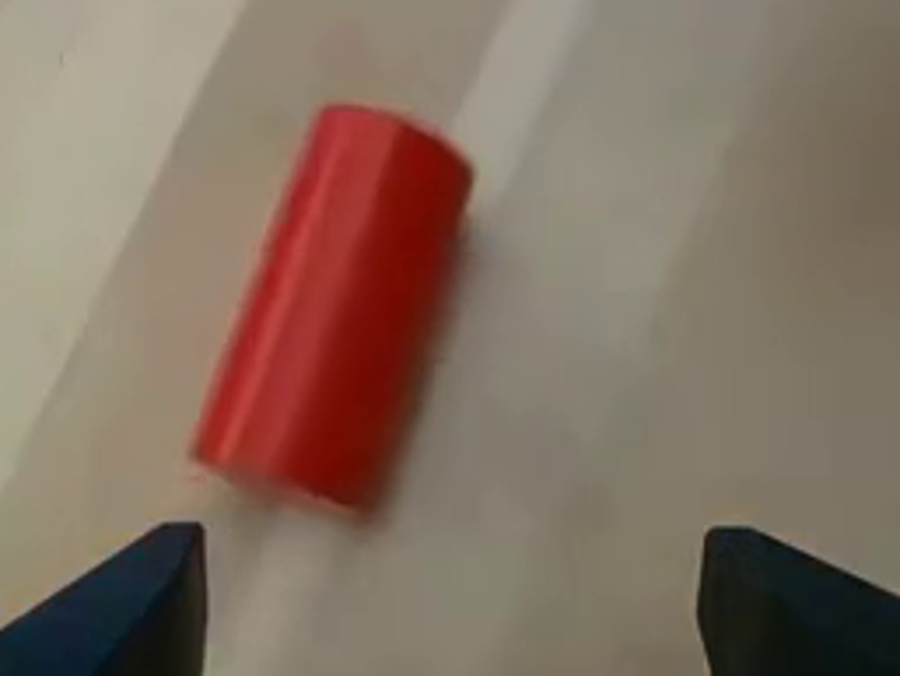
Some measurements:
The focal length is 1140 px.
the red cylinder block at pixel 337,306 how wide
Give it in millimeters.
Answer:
Maybe 30 millimeters.
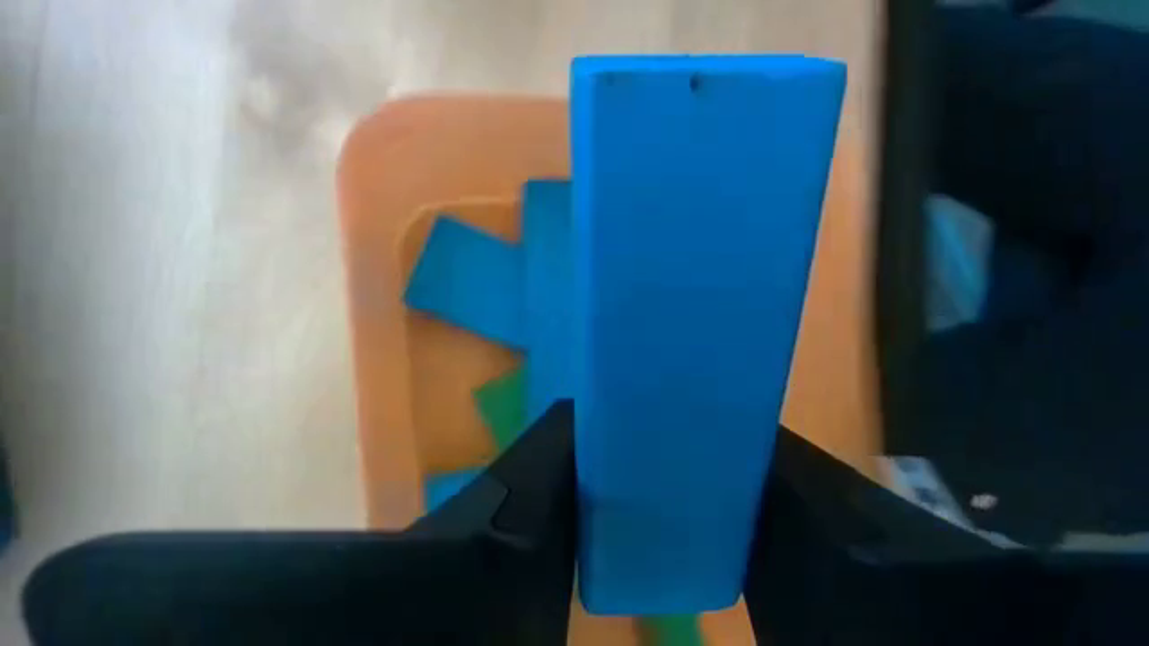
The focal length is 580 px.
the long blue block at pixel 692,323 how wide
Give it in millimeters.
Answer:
Maybe 25 millimeters.
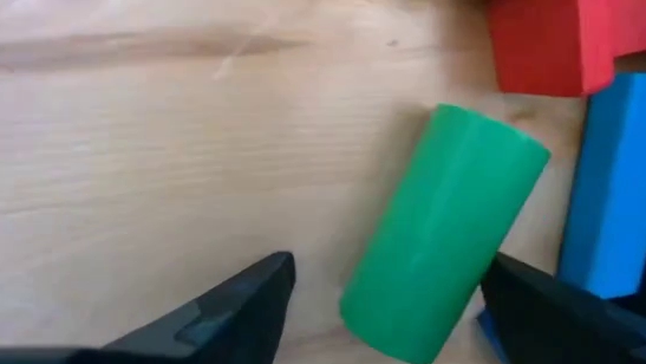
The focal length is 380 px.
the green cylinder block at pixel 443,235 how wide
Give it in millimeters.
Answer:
Maybe 27 millimeters.
